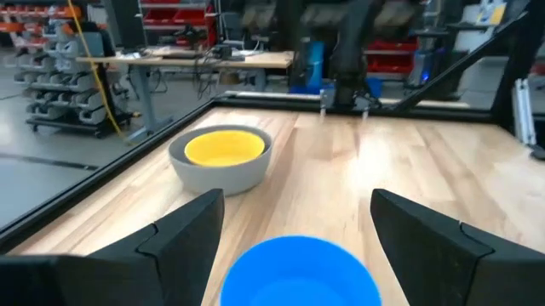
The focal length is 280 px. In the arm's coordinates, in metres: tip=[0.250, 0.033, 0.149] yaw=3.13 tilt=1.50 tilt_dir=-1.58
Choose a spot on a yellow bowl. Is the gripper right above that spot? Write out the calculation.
Yellow bowl: at (227, 148)
Going straight down, the gripper lands: below the picture
Gap right in the picture ≈ -0.093 m
Gap up in the picture ≈ 0.349 m
Picture right, in the arm's axes = (cos(yaw), sin(yaw)) = (cos(3.13), sin(3.13)) = (-1.000, 0.012)
Picture up, in the arm's axes = (-sin(yaw), cos(yaw)) = (-0.012, -1.000)
Move = gap right × picture right + gap up × picture up = -0.093 × (-1.000, 0.012) + 0.349 × (-0.012, -1.000) = (0.089, -0.350) m
New position = tip + move = (0.250, 0.033) + (0.089, -0.350) = (0.339, -0.317) m
Length of the move = √(0.089² + (-0.350)²) = 0.361 m
Lined up (within 0.02 m)? 0.361 ≥ 0.02, so no
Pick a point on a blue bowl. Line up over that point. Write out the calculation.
Blue bowl: at (295, 270)
Going straight down, the gripper lands: below the picture
Gap right in the picture ≈ 0.011 m
Gap up in the picture ≈ 0.103 m
Picture right, in the arm's axes = (cos(yaw), sin(yaw)) = (cos(3.13), sin(3.13)) = (-1.000, 0.012)
Picture up, in the arm's axes = (-sin(yaw), cos(yaw)) = (-0.012, -1.000)
Move = gap right × picture right + gap up × picture up = 0.011 × (-1.000, 0.012) + 0.103 × (-0.012, -1.000) = (-0.012, -0.103) m
New position = tip + move = (0.250, 0.033) + (-0.012, -0.103) = (0.238, -0.070) m
Length of the move = √((-0.012)² + (-0.103)²) = 0.104 m
Lined up already (within 0.02 m)? 0.104 ≥ 0.02, so no
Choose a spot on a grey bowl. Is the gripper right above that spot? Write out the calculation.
Grey bowl: at (235, 178)
Going straight down, the gripper lands: below the picture
Gap right in the picture ≈ -0.064 m
Gap up in the picture ≈ 0.234 m
Picture right, in the arm's axes = (cos(yaw), sin(yaw)) = (cos(3.13), sin(3.13)) = (-1.000, 0.012)
Picture up, in the arm's axes = (-sin(yaw), cos(yaw)) = (-0.012, -1.000)
Move = gap right × picture right + gap up × picture up = -0.064 × (-1.000, 0.012) + 0.234 × (-0.012, -1.000) = (0.061, -0.235) m
New position = tip + move = (0.250, 0.033) + (0.061, -0.235) = (0.311, -0.202) m
Length of the move = √(0.061² + (-0.235)²) = 0.243 m
Lined up (within 0.02 m)? 0.243 ≥ 0.02, so no
